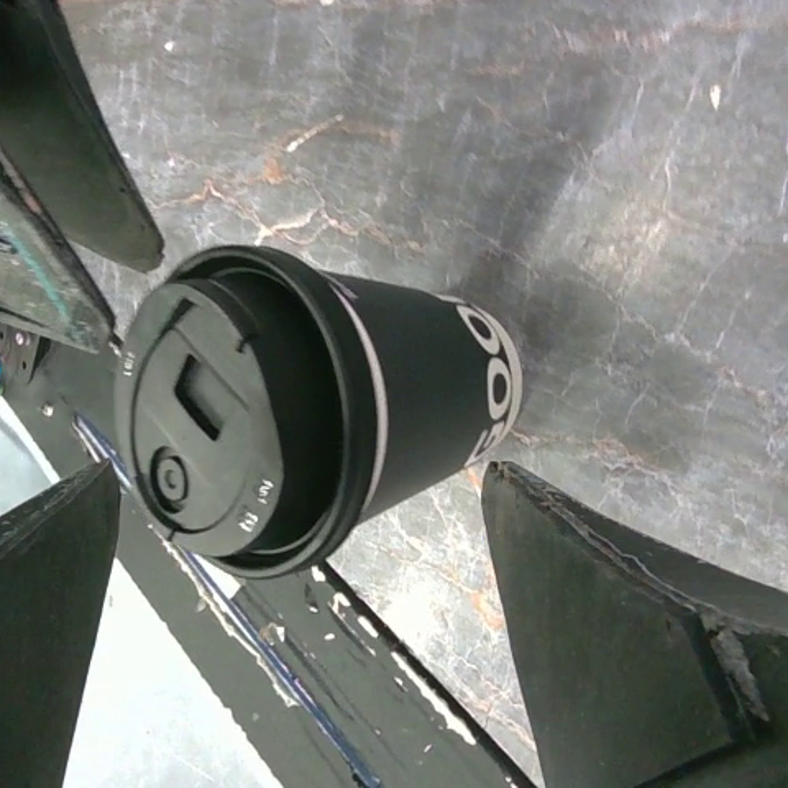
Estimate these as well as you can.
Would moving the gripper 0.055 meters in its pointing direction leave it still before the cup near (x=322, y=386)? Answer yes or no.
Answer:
No.
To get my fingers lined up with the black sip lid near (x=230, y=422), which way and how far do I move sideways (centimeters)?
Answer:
Left by 1.6 centimeters.
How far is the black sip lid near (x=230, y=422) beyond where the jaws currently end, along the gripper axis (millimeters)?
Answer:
19 millimeters.
